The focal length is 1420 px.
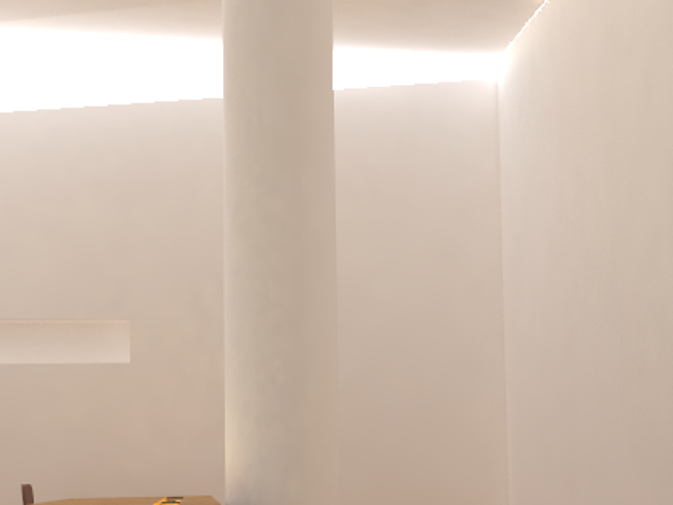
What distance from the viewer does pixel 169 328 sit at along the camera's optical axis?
330 inches

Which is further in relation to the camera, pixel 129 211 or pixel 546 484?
pixel 129 211

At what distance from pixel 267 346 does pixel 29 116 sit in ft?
12.5

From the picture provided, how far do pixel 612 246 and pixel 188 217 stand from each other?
3023 mm

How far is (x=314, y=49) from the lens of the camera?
5.43 m

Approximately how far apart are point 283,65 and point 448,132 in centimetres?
350

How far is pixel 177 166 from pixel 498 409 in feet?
7.89

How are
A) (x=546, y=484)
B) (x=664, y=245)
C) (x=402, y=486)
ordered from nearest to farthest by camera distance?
(x=664, y=245) < (x=546, y=484) < (x=402, y=486)

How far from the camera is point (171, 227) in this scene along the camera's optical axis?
8490 millimetres

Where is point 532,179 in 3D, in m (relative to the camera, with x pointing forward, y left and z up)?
(7.90, -1.09, 0.40)

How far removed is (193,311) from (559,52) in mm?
2654

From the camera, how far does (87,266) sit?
841 centimetres

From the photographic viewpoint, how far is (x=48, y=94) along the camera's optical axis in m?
8.67

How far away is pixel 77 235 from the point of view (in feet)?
27.6

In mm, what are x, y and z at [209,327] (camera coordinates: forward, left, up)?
(8417, 744, -443)

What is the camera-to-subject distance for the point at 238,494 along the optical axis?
519 centimetres

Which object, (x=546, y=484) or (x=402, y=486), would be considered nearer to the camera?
(x=546, y=484)

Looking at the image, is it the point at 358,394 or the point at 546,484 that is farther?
the point at 358,394

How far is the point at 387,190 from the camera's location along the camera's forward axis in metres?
8.66

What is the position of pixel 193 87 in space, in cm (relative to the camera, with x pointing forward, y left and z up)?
(876, 86, 99)

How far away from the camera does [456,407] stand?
27.8ft

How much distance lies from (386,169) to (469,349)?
1202 millimetres

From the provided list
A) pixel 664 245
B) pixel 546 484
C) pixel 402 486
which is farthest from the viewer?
pixel 402 486
